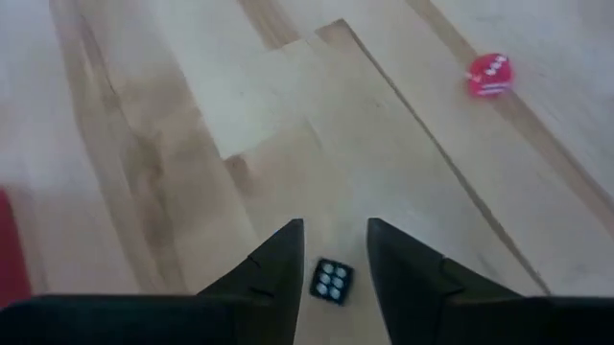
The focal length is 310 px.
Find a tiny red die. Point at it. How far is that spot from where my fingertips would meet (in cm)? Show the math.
Where the fingertips would meet: pixel (338, 229), depth ~ 11.0 cm
Tiny red die: pixel (487, 74), depth ~ 13.0 cm
Forward = object depth - fingertip depth = 13.0 - 11.0 = 2.0 cm
Right of the fingertips ~ 6.5 cm
Down from the fingertips ~ -6.2 cm
Distance = sqrt(forward**2 + right**2 + down**2) = sqrt(2.0**2 + 6.5**2 + (-6.2)**2) = 9.2 cm
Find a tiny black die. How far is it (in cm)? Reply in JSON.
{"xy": [332, 281], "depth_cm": 10.7}
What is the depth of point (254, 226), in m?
0.13
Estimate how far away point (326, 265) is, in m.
0.11
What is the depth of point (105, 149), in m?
0.15
